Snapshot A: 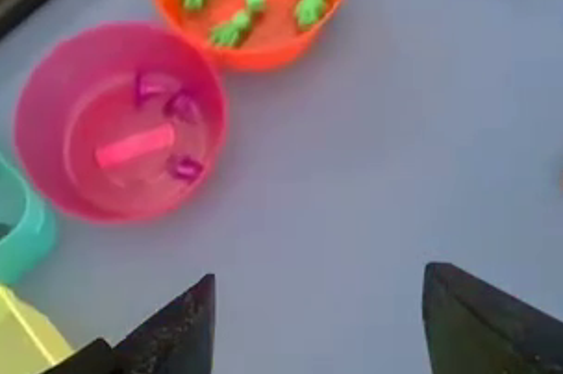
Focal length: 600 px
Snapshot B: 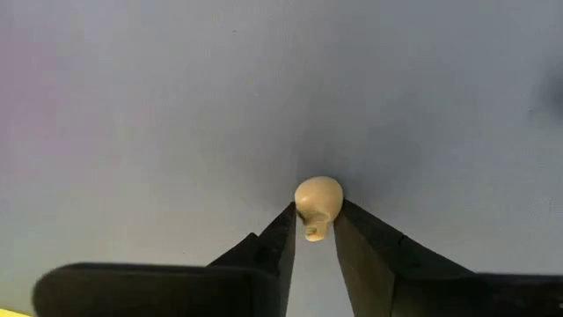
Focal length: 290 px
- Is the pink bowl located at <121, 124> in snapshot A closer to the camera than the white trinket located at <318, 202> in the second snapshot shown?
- no
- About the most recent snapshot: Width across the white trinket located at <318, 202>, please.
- 1.5 cm
